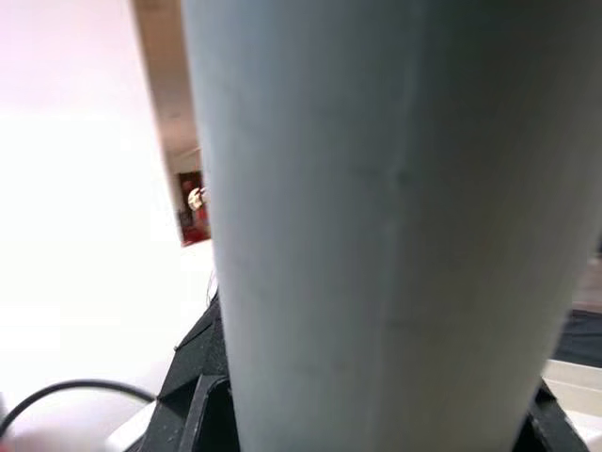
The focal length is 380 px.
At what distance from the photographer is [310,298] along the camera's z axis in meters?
0.049

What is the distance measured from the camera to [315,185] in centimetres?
4.2

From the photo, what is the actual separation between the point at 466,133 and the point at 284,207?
0.068 ft

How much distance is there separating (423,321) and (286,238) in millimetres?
21

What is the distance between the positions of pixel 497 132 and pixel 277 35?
0.024 metres

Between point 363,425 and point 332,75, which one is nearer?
point 332,75

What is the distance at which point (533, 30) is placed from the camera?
3.5 cm

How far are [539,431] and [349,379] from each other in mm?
34

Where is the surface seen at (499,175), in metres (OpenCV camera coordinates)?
(0.021, -0.005, 0.040)

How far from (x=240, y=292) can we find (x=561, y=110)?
0.143 feet

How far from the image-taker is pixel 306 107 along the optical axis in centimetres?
3.9

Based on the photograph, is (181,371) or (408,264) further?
(181,371)

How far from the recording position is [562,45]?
0.036 metres

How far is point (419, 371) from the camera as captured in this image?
52mm

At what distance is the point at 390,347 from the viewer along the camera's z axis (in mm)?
51

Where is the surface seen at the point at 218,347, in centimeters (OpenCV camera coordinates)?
(-1.5, 2.3, 7.0)

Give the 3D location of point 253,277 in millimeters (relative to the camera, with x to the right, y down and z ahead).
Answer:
(-6, 7, 51)

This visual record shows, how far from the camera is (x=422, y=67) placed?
0.036 m

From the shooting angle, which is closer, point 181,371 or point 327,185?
point 327,185

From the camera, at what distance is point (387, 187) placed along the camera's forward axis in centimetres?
4.1
